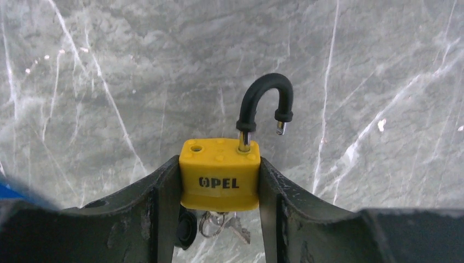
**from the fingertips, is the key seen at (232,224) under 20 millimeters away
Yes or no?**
no

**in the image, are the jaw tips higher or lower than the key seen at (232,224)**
higher

